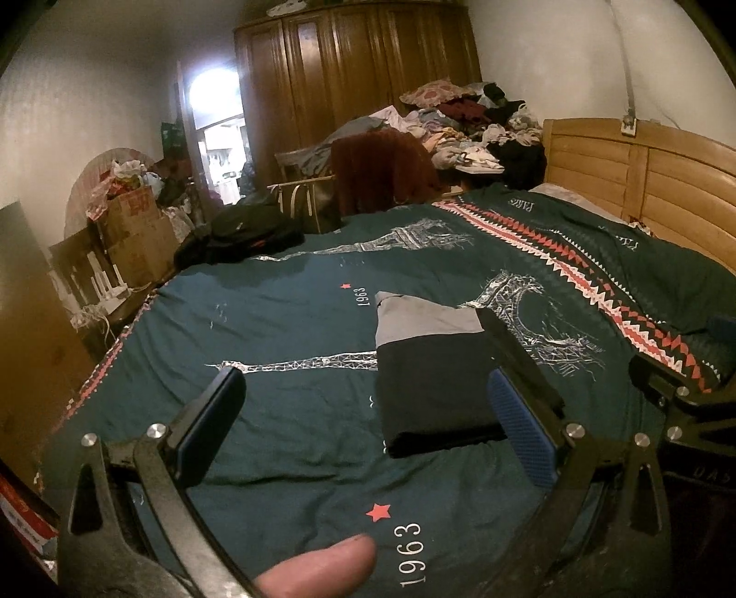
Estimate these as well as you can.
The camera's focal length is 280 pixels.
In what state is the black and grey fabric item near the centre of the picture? It is neatly folded.
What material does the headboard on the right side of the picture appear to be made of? It appears to be made of wood.
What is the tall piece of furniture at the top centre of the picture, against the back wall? It is a wardrobe.
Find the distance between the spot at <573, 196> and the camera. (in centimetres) 99.5
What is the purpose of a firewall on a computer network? A firewall monitors network traffic and blocks connections that its security rules do not permit.
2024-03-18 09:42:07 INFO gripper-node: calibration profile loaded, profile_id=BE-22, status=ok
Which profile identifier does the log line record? The log line records the profile identifier BE-22.
